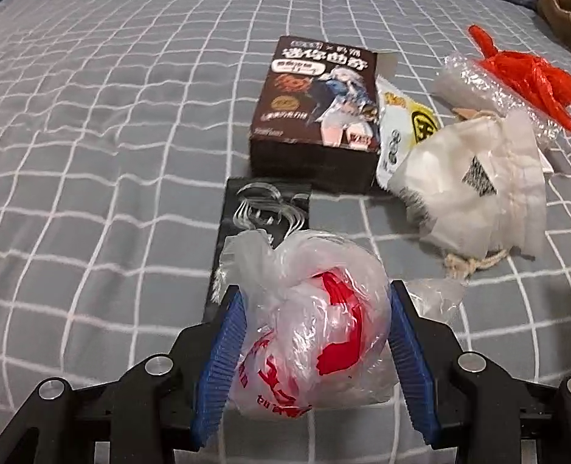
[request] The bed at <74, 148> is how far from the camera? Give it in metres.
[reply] The z-distance from the camera to the bed at <74, 148> is 0.276 metres.
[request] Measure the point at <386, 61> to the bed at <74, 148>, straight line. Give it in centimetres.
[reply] distance from the point at <386, 61> to the bed at <74, 148> is roughly 30.4 centimetres
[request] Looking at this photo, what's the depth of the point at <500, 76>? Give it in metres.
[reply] The range from the camera to the point at <500, 76> is 0.313 metres.
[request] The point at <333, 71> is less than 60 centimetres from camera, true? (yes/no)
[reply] Yes.
